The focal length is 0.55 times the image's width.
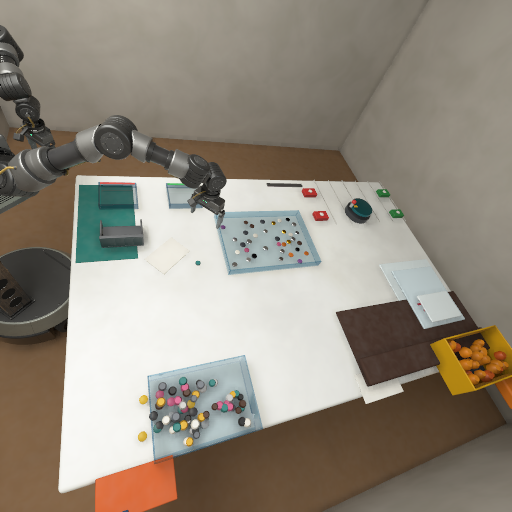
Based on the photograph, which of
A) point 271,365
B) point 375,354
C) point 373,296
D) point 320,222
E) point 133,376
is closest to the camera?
point 133,376

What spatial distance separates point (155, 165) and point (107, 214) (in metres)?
1.453

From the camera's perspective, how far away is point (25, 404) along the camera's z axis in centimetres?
150.1

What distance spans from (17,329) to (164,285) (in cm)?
86.1

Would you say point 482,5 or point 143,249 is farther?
point 482,5

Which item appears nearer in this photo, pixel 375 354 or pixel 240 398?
pixel 240 398

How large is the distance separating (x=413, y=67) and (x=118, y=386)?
339.8 centimetres

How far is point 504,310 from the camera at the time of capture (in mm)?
2171

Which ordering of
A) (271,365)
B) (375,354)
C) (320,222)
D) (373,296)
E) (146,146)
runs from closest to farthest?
(146,146) < (271,365) < (375,354) < (373,296) < (320,222)

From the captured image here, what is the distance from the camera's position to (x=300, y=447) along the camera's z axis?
5.702ft

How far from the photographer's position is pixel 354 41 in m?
2.650

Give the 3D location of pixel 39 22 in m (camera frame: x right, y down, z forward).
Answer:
(-1.479, -1.595, 1.984)

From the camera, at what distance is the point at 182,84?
256.7 centimetres

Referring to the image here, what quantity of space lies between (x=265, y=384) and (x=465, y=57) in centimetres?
285.8

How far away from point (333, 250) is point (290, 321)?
0.563m

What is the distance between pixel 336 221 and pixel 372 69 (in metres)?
2.079

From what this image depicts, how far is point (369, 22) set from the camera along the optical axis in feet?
8.356

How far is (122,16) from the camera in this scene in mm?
2073

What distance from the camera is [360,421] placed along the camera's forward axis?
1.920 metres

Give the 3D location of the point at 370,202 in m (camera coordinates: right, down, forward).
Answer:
(0.819, -0.383, 2.078)

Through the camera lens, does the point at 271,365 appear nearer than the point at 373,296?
Yes

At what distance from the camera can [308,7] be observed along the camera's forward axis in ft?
7.644

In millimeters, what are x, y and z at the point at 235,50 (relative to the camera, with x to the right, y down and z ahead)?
(-173, -1734, 2451)
